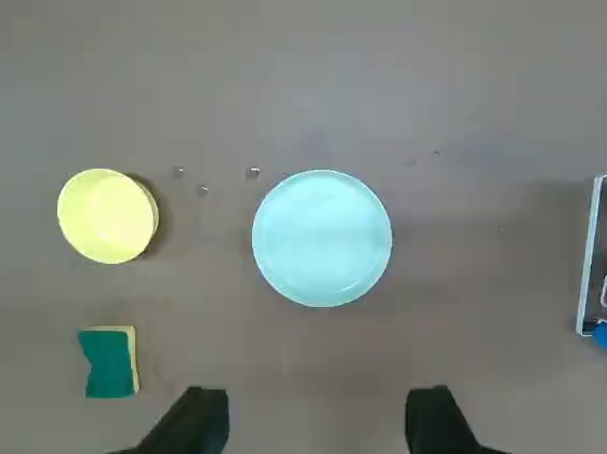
After a pan to centre the sponge that stops halfway, on which side of centre does the sponge remain, left or right? Left.
If the photo were mistakenly rotated 180 degrees and then flipped left-to-right, which side of centre would the sponge be on, left or right? Left.
